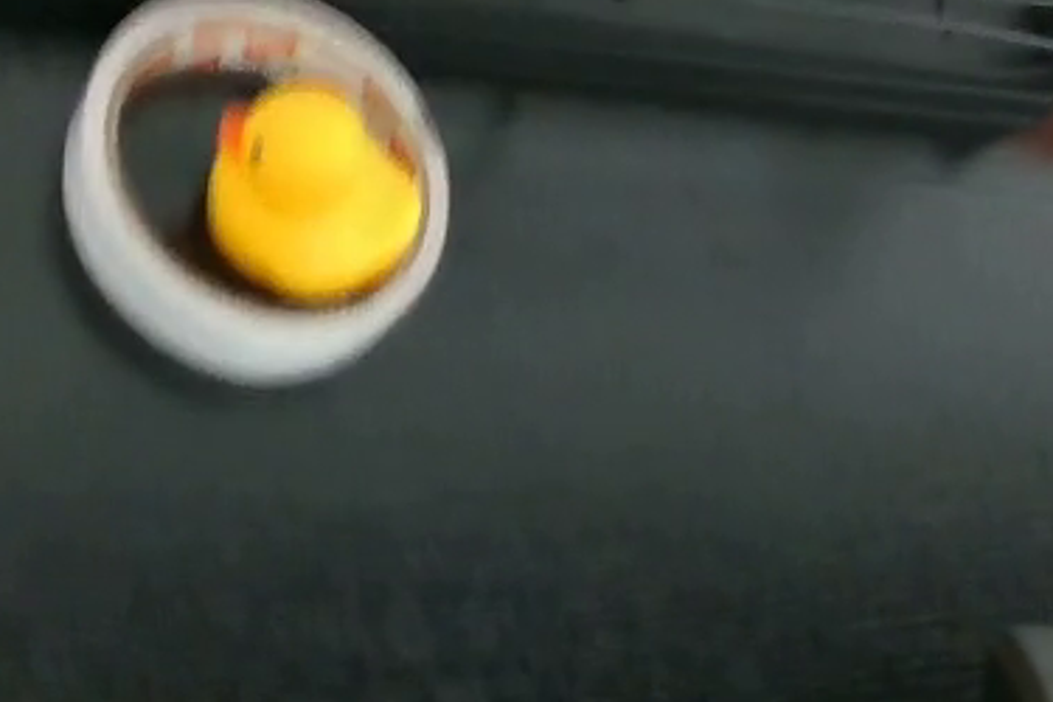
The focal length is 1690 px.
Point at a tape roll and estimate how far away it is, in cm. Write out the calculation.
Position in the image: (259, 343)
Edges: (110, 39), (394, 323)
Size in the image = √((394 - 110)² + (323 - 39)²) = 402 px
Real size ≈ 10.1 cm
Distance from the camera = focal length · real size / size in the image = 1690 · 10.1 / 402 = 42.5 cm
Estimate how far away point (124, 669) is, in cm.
37.7
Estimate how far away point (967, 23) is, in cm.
57.6
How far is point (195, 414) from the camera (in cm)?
41.0
